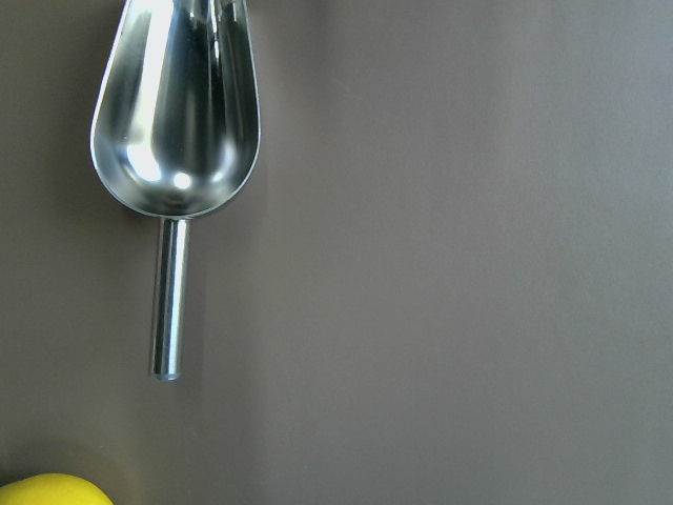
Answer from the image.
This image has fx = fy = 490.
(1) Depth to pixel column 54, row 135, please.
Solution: It's 31.7cm away.
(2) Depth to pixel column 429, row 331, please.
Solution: It's 33.8cm away.
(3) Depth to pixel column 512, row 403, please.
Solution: It's 34.6cm away.
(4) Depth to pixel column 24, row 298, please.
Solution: It's 33.1cm away.
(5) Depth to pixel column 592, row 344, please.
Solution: It's 34.1cm away.
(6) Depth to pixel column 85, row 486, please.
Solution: It's 33.7cm away.
